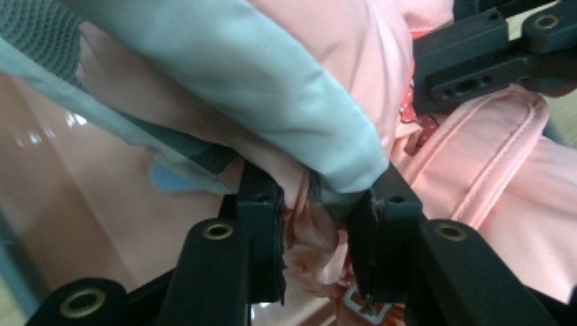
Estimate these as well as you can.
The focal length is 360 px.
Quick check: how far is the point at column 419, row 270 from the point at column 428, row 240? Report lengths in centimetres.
0.7 centimeters.

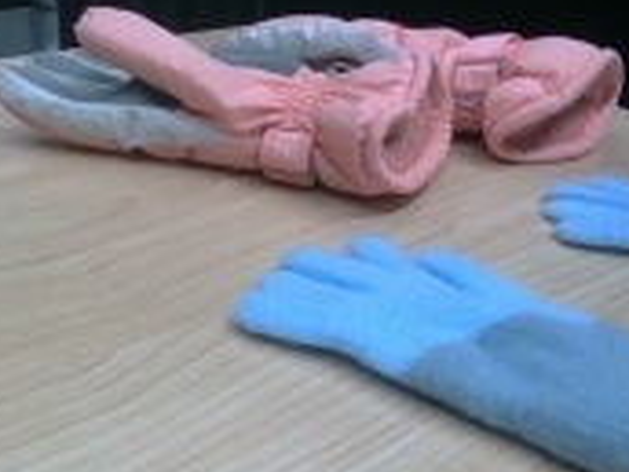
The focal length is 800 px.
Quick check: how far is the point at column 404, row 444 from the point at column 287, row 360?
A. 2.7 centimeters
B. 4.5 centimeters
B. 4.5 centimeters

